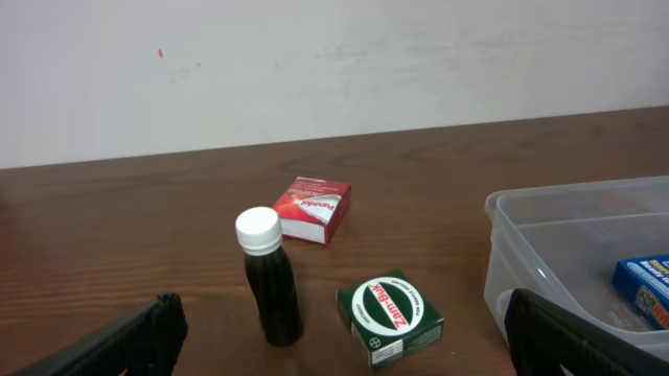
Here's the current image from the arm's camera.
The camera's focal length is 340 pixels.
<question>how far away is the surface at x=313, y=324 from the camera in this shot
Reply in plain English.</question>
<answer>28.4 cm or so.</answer>
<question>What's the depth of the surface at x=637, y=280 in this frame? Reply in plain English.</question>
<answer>It's 26.3 cm away.</answer>
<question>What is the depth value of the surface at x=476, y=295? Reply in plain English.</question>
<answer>Estimated at 29.8 cm.</answer>
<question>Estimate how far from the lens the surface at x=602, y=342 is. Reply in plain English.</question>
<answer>6.4 cm, roughly.</answer>
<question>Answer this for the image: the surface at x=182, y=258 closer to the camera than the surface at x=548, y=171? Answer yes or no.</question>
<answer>yes</answer>
